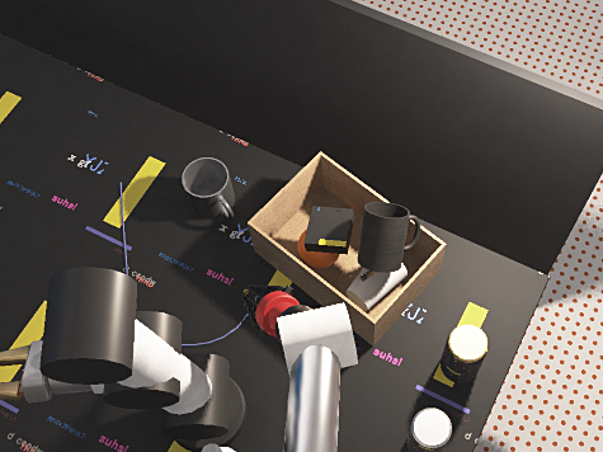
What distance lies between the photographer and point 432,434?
1247 millimetres

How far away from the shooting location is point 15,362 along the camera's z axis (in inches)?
47.10

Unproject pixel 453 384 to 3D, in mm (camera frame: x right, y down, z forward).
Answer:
(275, 286, 1407)

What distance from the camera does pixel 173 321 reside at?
1.183 m

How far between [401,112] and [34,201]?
77.1 cm

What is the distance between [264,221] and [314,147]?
1.900 ft

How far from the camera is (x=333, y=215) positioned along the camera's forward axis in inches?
57.24

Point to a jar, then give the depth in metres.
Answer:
[463,353], 1.299 metres

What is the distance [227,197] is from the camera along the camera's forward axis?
155.9cm

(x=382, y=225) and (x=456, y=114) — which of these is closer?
(x=382, y=225)

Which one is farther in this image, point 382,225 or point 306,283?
point 306,283

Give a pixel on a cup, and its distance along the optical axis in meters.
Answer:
(373, 287), 1.431 meters

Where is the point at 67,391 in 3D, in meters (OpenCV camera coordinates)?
(-0.334, 0.238, 1.162)

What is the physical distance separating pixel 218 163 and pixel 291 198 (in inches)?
6.25

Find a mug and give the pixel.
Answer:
(385, 236)

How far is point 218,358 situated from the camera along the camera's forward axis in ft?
4.295

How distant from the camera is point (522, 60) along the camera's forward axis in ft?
8.466

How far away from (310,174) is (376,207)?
0.175 m

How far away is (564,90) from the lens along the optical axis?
55.25 inches
